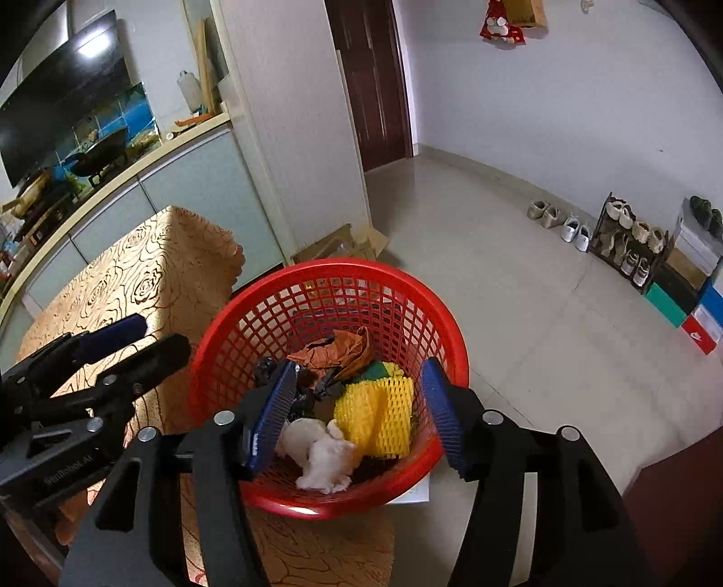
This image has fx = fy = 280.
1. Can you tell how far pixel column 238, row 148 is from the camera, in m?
Maybe 0.841 m.
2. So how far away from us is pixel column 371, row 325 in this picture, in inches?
About 10.8 in from the camera.
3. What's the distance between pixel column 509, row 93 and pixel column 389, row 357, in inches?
Roughly 66.3 in in a straight line.
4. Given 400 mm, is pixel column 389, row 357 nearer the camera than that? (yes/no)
yes
